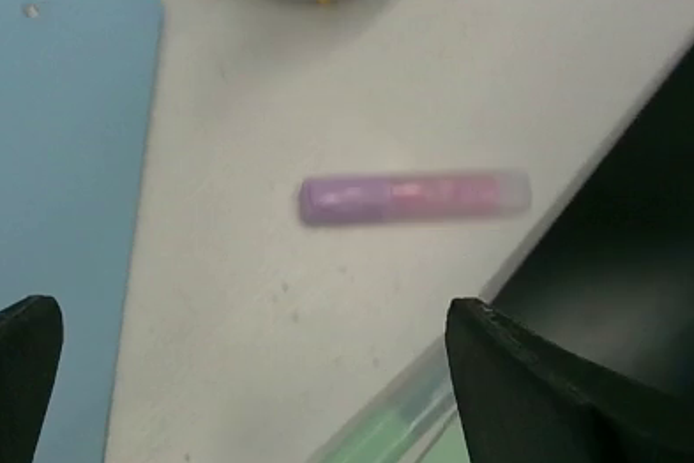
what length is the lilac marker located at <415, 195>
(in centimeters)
12.2

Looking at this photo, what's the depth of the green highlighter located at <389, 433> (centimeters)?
32.7

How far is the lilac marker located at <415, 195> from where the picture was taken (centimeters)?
35.5

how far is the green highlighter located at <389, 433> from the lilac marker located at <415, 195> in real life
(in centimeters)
12.0

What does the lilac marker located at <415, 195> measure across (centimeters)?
2.5

